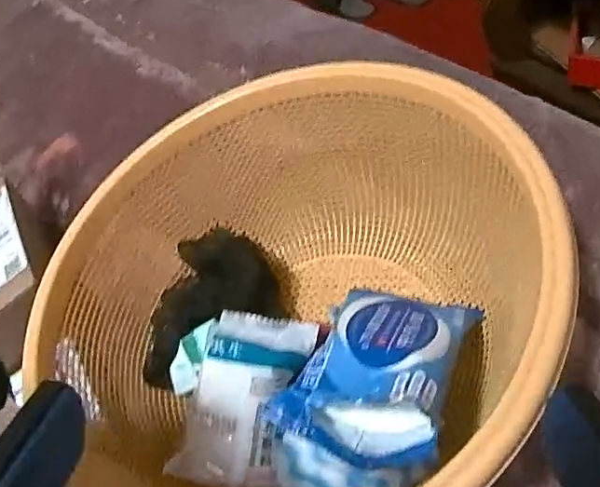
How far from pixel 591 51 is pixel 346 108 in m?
0.871

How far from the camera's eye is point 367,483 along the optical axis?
0.781 feet

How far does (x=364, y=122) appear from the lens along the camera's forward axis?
12.94 inches

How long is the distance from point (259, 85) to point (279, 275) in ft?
0.410

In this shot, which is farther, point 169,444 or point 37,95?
point 37,95

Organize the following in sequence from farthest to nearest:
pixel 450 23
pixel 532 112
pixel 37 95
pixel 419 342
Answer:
pixel 450 23, pixel 37 95, pixel 532 112, pixel 419 342

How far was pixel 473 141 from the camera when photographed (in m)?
0.270

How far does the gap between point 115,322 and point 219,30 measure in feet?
1.263

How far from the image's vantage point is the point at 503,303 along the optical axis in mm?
274

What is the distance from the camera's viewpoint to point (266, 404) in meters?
0.259

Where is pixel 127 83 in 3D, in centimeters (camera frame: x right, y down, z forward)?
(-18.7, -17.3, 58.5)

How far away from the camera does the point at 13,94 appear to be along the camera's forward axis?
681mm

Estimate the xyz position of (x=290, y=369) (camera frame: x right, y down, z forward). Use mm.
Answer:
(-5, 60, 272)

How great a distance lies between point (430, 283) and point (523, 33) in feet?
3.026

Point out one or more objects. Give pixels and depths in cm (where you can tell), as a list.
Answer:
- orange mesh basket (315,85)
- blue-and-white cloth (334,476): 24.8 cm

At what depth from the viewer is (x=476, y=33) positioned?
51.32 inches

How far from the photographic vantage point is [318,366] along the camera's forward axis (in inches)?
9.60

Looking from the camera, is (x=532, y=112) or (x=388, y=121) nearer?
(x=388, y=121)
